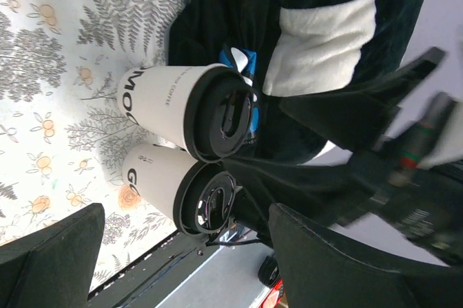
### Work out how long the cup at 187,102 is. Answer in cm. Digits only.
13.3

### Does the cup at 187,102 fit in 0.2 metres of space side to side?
Yes.

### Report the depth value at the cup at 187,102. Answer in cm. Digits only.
24.6

